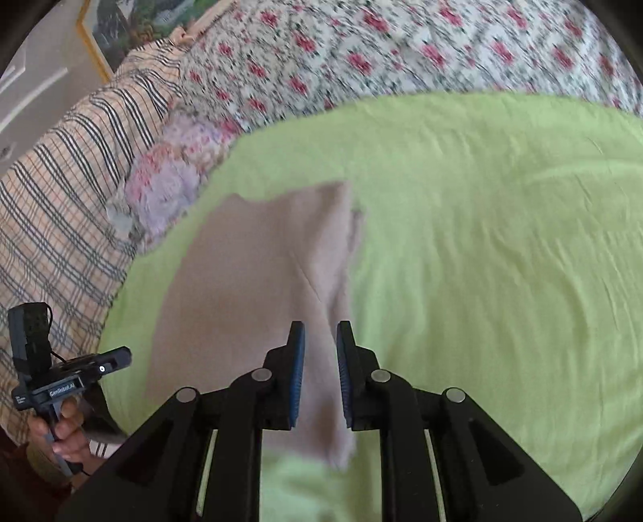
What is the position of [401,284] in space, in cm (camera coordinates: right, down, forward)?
(7.5, 1.6, 21.9)

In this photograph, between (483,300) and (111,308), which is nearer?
(483,300)

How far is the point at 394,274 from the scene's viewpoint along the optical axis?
0.228m

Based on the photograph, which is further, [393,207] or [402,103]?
[402,103]

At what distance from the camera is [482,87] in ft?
0.989

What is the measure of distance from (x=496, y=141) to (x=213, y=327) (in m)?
0.458

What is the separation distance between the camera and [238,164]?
53.7 cm

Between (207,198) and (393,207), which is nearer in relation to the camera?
(393,207)

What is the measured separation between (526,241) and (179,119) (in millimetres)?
844

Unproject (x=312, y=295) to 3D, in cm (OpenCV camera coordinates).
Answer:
(-0.7, 2.5, 22.4)

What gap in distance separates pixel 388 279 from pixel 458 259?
73 mm

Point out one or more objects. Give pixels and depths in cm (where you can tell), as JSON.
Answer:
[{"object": "green sheet", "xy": [482, 241], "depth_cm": 21.0}, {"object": "plaid cloth", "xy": [60, 180]}, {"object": "pink-lilac flowered cloth", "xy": [173, 172], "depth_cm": 54.3}, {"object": "floral quilt", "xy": [362, 48]}]

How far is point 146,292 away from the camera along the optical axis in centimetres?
40.3

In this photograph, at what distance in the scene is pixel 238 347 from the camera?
222 mm

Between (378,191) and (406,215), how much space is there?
0.058 meters

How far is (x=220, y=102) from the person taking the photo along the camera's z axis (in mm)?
534

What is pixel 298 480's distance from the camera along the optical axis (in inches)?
5.76

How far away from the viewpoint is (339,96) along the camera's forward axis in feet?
1.451
